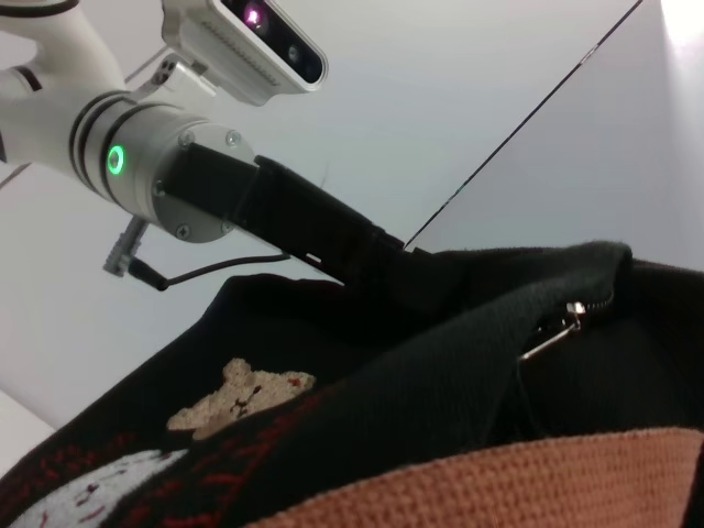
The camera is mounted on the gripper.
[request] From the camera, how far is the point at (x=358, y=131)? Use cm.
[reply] Approx. 86.4 cm.
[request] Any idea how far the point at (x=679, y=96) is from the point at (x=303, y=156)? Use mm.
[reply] Approx. 475 mm.
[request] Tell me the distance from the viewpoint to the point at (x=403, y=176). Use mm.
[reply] Approx. 916 mm.
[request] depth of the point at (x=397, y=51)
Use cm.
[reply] Approx. 85.9 cm.
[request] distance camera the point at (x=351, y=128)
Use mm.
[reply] Approx. 858 mm.
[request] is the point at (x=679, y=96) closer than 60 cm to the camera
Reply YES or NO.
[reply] NO.
